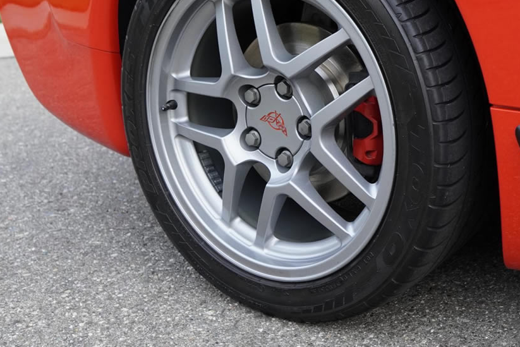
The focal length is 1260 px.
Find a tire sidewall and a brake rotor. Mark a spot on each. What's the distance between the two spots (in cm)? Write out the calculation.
Tire sidewall: at (395, 77), depth ≈ 190.2 cm
Brake rotor: at (333, 88), depth ≈ 209.5 cm
Difference across the image ≈ 10.8 cm
Depth difference = 209.5 - 190.2 = 19.3 cm
Total distance = sqrt(difference across the image^2 + depth difference^2) = sqrt(10.8^2 + 19.3^2) = 22.1 cm
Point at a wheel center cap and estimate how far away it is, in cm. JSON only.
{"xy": [275, 121], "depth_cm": 208.4}
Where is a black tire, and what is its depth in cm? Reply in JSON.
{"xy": [409, 77], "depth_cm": 188.9}
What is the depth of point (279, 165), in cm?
210.4
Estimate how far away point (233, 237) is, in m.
2.157
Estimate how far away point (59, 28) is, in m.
2.275
